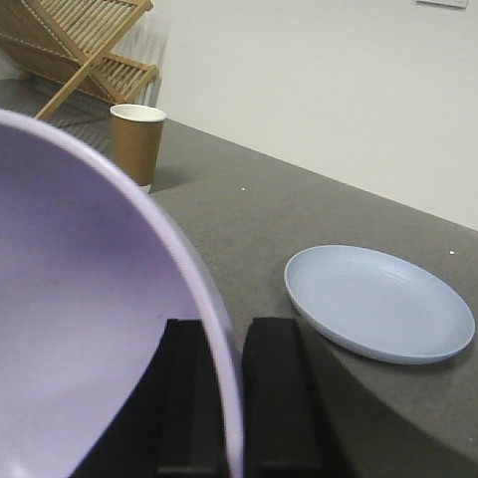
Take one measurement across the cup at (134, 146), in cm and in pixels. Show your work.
Actual span ≈ 7.1 cm
Opposite edges: (113, 142), (157, 151)
Span in pixels = √((157 − 113)² + (151 − 142)²) = 45 px
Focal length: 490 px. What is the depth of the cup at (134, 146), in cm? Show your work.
Distance = focal length × actual span ÷ span in pixels = 490 × 7.1 ÷ 45 = 77.3 cm
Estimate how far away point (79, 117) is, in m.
1.142
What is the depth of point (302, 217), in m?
0.827
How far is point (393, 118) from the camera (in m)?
0.943
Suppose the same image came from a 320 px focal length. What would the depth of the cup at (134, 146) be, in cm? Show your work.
Distance = focal length × actual span ÷ span in pixels = 320 × 7.1 ÷ 45 = 50.5 cm
